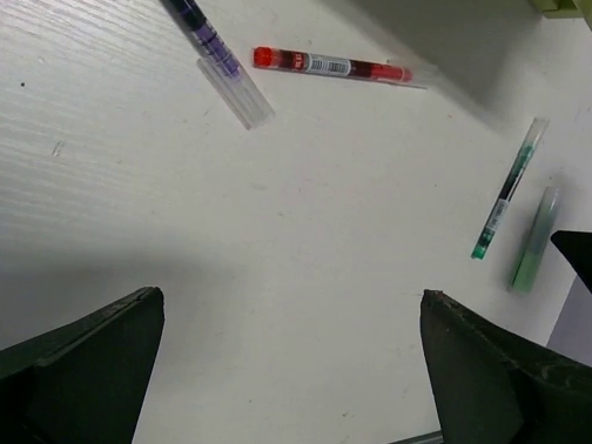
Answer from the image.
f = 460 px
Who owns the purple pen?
Can't tell from the photo.
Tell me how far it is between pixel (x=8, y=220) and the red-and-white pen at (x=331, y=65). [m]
0.175 m.
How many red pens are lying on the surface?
There is one red pen.
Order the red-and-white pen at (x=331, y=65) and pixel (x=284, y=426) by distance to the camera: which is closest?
The red-and-white pen at (x=331, y=65).
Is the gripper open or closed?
The gripper is open.
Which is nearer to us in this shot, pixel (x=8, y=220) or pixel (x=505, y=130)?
Pixel (x=8, y=220).
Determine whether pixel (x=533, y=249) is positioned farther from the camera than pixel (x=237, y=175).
Yes.
